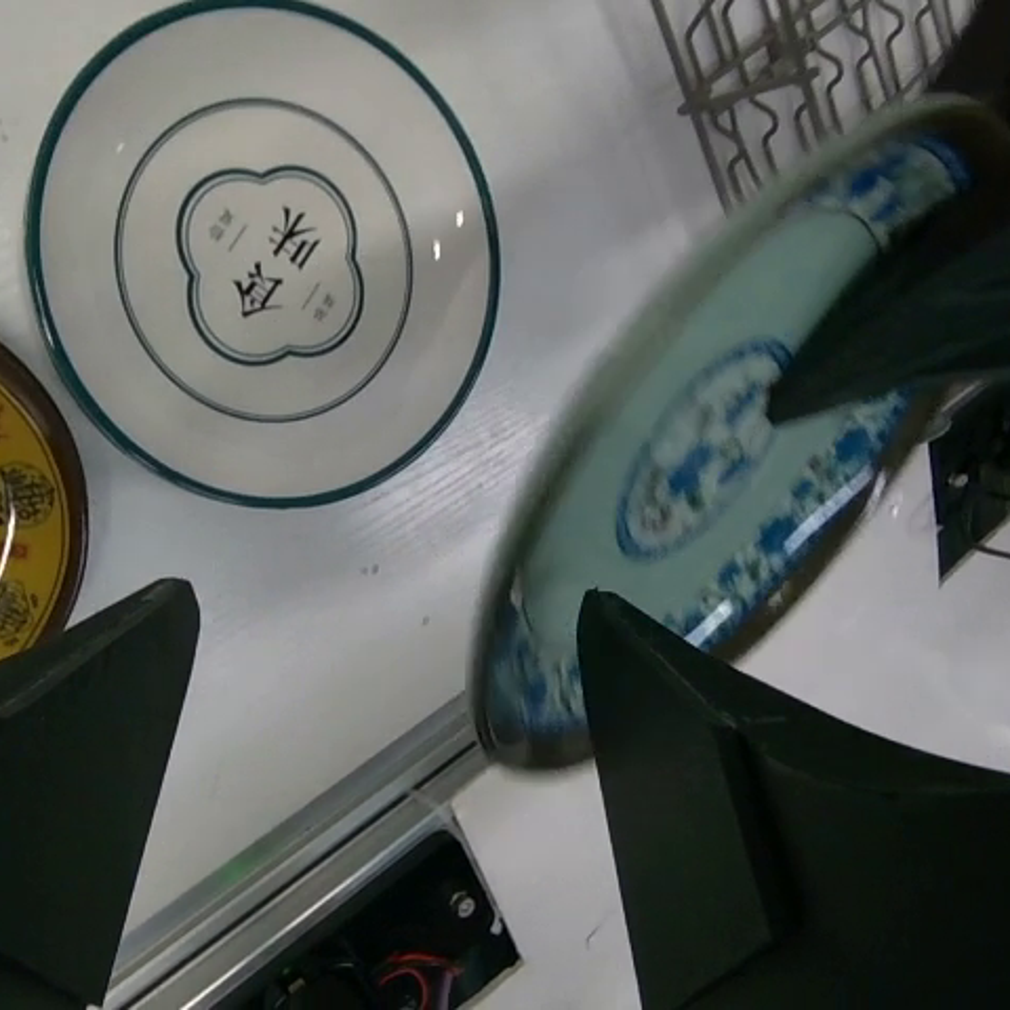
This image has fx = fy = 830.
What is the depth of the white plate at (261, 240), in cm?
31.7
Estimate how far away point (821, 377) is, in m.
0.173
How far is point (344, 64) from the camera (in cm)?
30.7
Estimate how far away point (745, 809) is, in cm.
7.4
